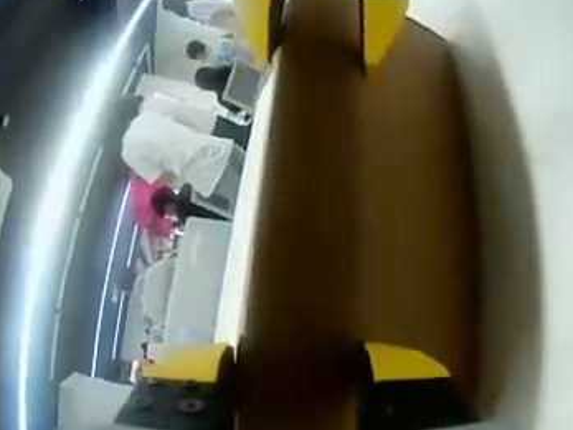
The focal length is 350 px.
[request] Tell me if the surface at 131,252 is nearer to the camera than 400 cm.
[reply] no
[request] Find the depth of the surface at 236,103. In centimetres, please.
[reply] 292 cm
[request] i need the depth for the surface at 88,278
In centimetres, please.
[reply] 513 cm
[request] please estimate depth for the surface at 454,171
In centimetres, please.
[reply] 17 cm
[request] distance from camera to the surface at 246,65? In centimetres, please.
[reply] 297 cm
[request] The surface at 4,93 vs the surface at 212,70: is the first one farther from the camera?
[reply] no
